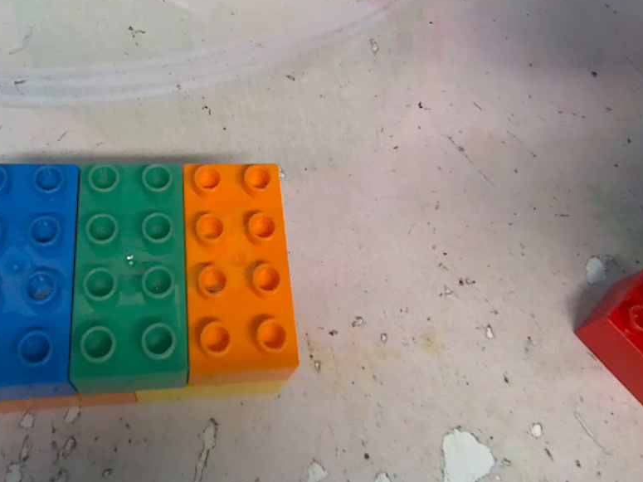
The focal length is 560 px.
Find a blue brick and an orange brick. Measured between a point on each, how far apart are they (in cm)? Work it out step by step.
Blue brick: at (9, 328), depth ≈ 15.4 cm
Orange brick: at (236, 251), depth ≈ 17.2 cm
Difference in the image plane ≈ 6.4 cm
Depth difference = 17.2 - 15.4 = 1.8 cm
Total distance = sqrt(difference in the image plane^2 + depth difference^2) = sqrt(6.4^2 + 1.8^2) = 6.6 cm
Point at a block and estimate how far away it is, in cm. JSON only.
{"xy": [640, 331], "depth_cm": 20.1}
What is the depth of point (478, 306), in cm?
22.0
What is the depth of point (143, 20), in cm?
25.3
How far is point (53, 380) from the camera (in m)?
0.150
